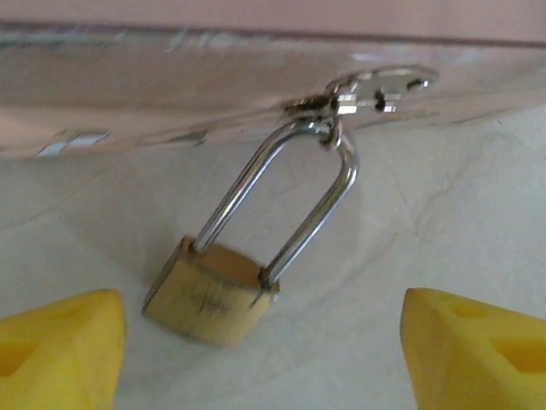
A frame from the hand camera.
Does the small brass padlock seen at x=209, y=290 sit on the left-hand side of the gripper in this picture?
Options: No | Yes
Yes
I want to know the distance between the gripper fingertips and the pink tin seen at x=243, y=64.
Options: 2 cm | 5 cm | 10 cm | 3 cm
5 cm
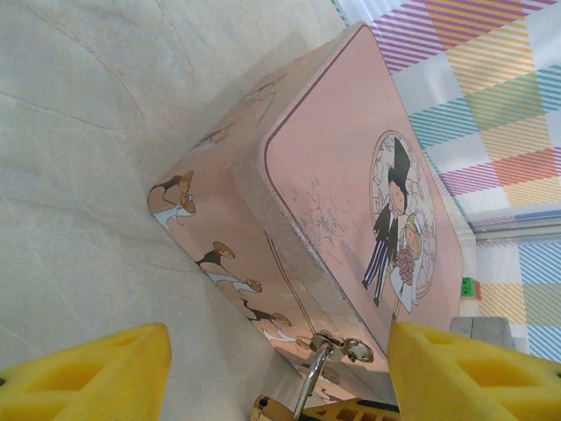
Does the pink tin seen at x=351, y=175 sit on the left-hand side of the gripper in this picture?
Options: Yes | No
No
